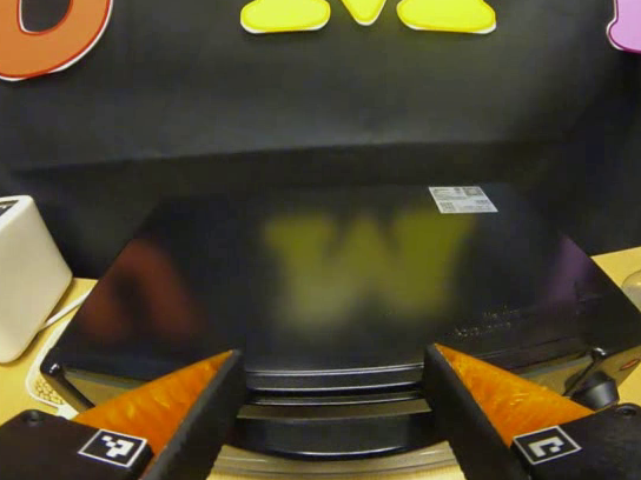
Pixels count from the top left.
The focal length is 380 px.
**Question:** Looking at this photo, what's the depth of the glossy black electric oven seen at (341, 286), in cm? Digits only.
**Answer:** 20.3

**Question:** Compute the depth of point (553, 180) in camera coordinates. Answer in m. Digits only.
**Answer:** 0.525

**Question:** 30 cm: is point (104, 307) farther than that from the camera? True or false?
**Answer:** False

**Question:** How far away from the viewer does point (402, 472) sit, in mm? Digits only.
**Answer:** 242

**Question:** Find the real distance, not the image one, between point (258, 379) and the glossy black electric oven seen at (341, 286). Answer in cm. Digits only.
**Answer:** 7.6

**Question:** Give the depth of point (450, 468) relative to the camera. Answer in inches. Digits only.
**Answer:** 9.3

